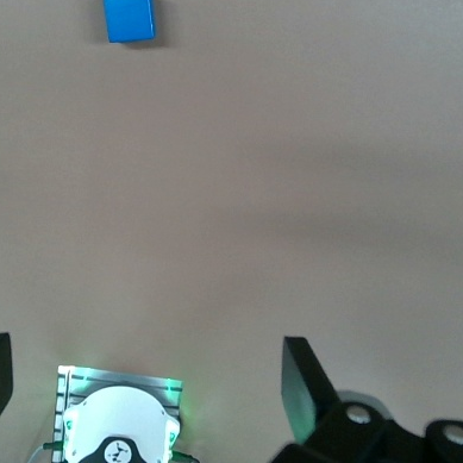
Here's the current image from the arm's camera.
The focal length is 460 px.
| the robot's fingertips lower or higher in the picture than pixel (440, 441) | higher |
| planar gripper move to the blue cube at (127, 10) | 4.4 cm to the left, 19.9 cm up |
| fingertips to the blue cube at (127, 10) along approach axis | 34.5 cm |
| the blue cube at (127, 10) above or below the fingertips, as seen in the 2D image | above |
